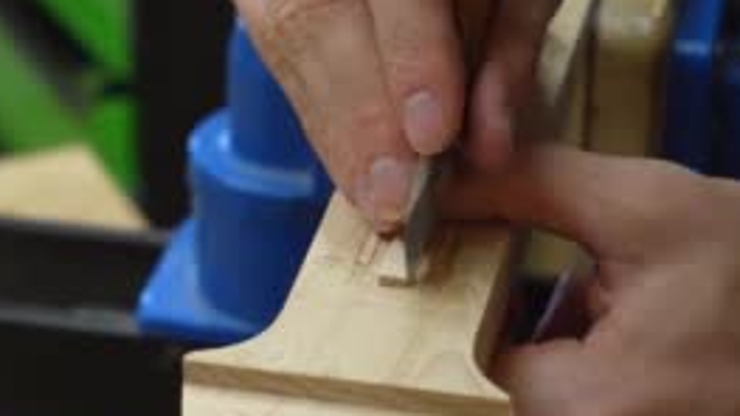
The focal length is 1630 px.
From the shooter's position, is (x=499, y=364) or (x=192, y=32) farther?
(x=192, y=32)

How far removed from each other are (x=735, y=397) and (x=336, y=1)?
0.19 meters

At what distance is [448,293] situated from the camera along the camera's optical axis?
0.50 meters

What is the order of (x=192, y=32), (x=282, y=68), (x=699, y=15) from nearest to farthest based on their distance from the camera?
1. (x=282, y=68)
2. (x=699, y=15)
3. (x=192, y=32)

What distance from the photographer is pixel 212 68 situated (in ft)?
5.01

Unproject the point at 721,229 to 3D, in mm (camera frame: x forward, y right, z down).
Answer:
(465, 98, 6)

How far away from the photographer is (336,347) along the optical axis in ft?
1.54

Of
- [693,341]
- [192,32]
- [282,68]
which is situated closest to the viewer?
[693,341]

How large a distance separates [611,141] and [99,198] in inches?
18.2

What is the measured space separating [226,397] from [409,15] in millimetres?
141

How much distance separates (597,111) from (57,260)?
0.83 feet

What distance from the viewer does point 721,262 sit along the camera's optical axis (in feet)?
1.51

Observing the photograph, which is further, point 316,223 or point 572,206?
point 316,223

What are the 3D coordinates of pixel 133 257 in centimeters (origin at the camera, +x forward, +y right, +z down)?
(72, -10, 2)

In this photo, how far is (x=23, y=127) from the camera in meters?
1.82

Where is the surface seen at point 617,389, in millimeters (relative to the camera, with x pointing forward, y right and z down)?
(455, 67, 49)

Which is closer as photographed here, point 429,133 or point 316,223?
point 429,133

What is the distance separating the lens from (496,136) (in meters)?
0.51

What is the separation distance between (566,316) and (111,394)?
211mm

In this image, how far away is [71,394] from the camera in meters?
0.66

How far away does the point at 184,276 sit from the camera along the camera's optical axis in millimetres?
651

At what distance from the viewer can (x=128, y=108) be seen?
1.55m

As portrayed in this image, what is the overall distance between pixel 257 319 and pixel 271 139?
7 cm
